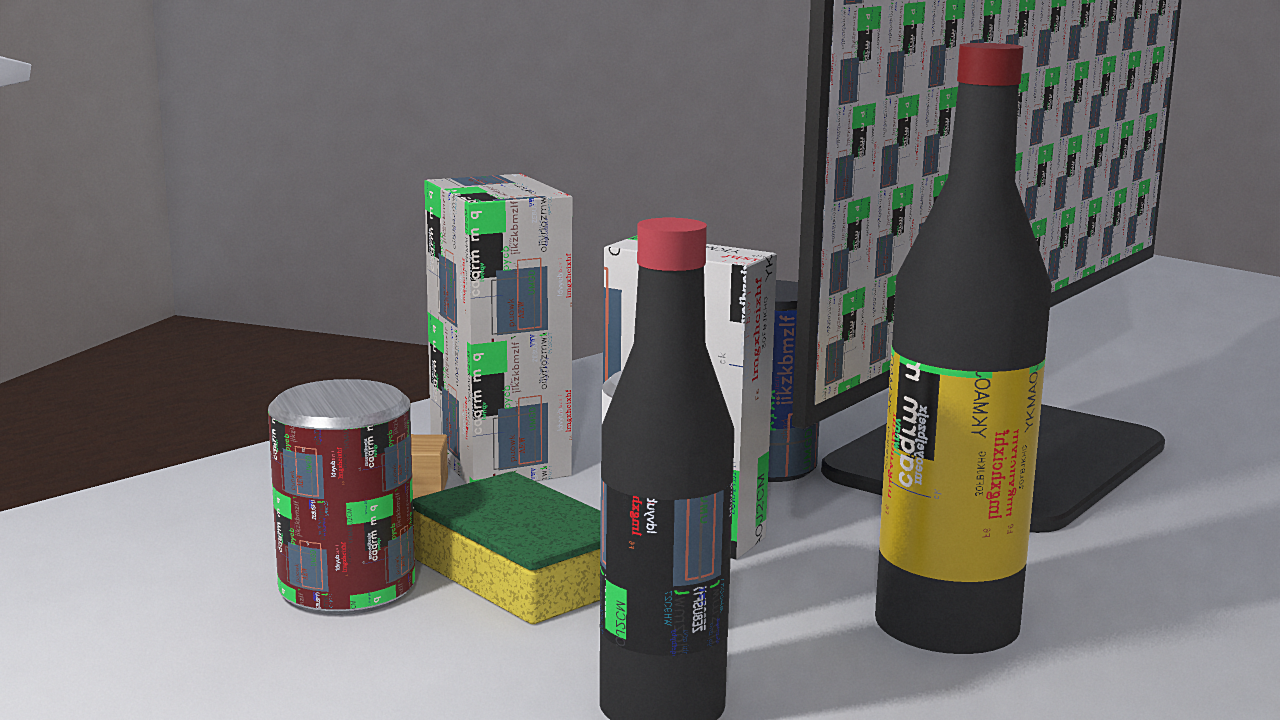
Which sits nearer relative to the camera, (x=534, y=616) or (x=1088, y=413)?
(x=534, y=616)

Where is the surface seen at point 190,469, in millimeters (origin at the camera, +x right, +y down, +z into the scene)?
(-296, 72, 1035)

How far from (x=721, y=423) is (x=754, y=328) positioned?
194 millimetres

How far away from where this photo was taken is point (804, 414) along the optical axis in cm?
83.5

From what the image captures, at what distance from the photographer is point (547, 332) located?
3.272 feet

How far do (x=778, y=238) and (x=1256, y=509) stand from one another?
2841mm

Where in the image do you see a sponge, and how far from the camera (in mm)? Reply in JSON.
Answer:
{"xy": [512, 544], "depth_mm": 831}

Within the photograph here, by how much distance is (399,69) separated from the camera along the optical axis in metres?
4.036

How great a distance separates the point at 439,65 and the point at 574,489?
10.278 ft

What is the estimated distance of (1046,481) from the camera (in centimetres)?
100.9

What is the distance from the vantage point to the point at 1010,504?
781 mm

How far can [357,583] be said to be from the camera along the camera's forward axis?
0.824 metres

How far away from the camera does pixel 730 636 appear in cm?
81.4

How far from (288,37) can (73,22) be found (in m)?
0.531

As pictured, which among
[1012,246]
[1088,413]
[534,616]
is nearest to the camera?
[1012,246]

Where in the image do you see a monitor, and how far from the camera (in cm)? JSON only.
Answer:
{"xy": [902, 168], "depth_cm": 87.2}

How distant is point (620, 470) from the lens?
0.690 m

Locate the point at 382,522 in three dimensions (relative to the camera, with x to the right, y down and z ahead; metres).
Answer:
(-0.135, 0.085, 0.823)

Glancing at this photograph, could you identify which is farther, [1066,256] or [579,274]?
[579,274]
